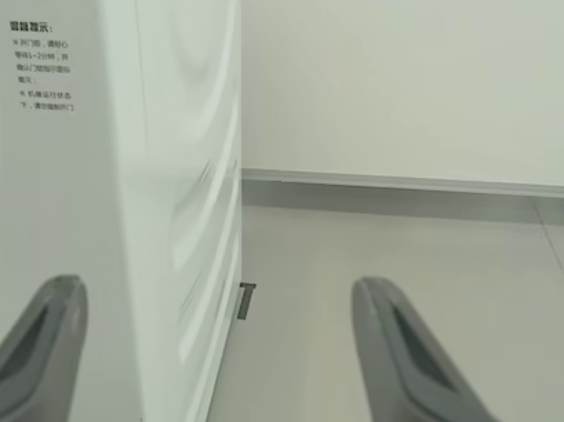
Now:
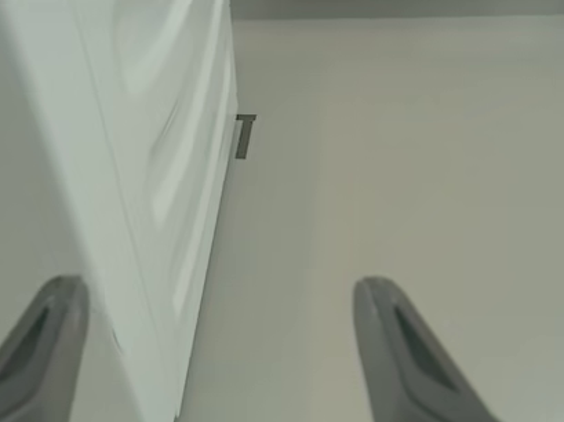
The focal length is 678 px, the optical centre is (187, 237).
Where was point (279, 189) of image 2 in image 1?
[271, 348]
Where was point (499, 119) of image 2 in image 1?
[456, 305]
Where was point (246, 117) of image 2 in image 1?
[247, 286]
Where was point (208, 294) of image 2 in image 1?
out of view
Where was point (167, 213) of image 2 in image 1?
[186, 354]
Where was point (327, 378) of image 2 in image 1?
out of view
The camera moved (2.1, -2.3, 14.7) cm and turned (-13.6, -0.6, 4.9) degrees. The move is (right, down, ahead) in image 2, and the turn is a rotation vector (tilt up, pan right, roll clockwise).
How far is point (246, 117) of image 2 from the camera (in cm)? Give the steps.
Same point in image 1: (247, 286)
Lens distortion: small
With the camera's turn undone = (247, 286) rotated by (13.6, 0.6, -4.9) degrees = (252, 118)
Shift in x = 252 - 246 = 6 px, too small to triangulate
Estimated depth ~ 79.0 cm
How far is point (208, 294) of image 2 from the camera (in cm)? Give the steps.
Same point in image 1: out of view, so can't triangulate
Estimated depth ~ 60.3 cm
